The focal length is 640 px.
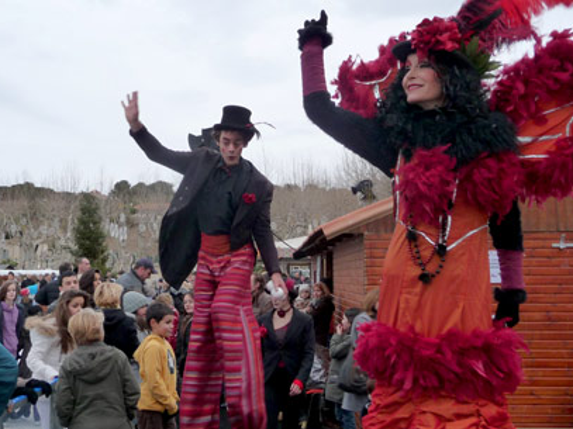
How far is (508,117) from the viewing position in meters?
2.41

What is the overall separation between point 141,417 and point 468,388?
3104mm

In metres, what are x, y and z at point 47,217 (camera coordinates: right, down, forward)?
(-16.63, 0.19, 43.30)

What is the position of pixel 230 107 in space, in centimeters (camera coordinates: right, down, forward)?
(-30, -57, 339)

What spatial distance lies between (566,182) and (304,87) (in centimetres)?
102

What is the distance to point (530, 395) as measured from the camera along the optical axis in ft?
22.5

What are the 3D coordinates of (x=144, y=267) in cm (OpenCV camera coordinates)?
(-177, 66, 783)

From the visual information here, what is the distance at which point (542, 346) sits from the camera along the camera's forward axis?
691cm

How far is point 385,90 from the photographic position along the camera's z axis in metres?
2.67

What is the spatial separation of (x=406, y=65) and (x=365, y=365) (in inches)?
45.9

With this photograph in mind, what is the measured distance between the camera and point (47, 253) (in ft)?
163

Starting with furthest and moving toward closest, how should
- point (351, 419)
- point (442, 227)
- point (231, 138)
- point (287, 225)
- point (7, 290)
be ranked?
point (287, 225) > point (7, 290) > point (351, 419) > point (231, 138) > point (442, 227)

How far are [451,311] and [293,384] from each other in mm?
3437

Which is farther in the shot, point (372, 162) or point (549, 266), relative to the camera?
point (549, 266)

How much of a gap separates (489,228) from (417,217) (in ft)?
1.13

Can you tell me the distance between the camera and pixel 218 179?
11.4 feet

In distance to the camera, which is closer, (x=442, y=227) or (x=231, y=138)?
(x=442, y=227)

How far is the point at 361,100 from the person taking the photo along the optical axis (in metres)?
2.73

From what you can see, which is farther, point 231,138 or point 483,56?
point 231,138

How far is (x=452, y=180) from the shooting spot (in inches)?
89.8

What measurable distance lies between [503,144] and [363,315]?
143 inches

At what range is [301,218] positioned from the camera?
133ft

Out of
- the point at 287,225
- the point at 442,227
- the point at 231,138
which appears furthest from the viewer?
the point at 287,225
